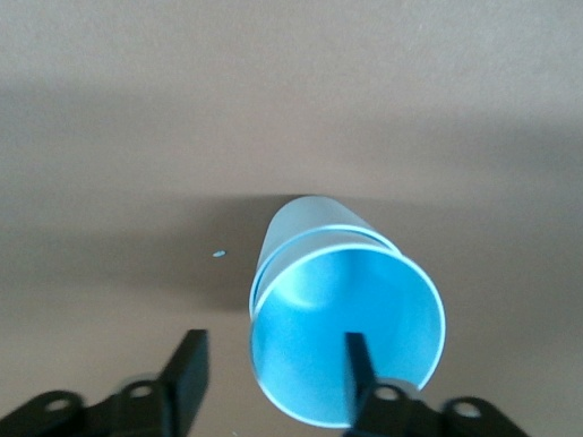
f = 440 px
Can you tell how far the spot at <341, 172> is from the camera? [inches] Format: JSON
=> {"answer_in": 10.4}
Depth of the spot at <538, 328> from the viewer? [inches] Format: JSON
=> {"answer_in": 12.4}
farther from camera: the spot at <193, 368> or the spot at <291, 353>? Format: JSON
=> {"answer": "spot at <291, 353>"}
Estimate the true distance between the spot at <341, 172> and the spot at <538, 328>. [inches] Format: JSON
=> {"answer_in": 7.5}
